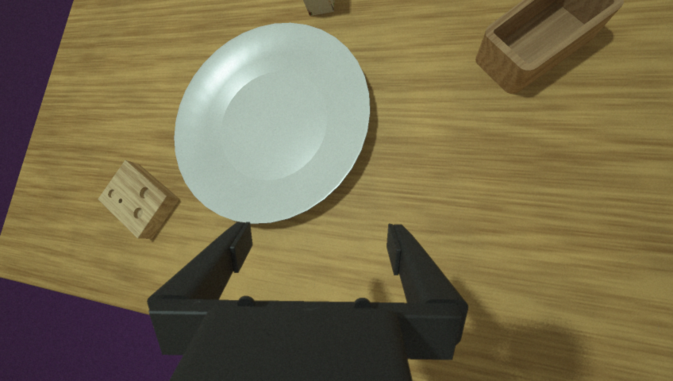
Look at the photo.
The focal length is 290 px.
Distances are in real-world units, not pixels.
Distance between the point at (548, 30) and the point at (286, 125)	30cm
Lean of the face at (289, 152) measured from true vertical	90 degrees
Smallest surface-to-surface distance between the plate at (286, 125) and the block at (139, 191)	3cm
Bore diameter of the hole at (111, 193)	1cm
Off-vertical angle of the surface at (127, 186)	90 degrees
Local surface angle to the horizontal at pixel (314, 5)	90 degrees
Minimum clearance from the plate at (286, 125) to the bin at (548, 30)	12cm
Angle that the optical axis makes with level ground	73 degrees
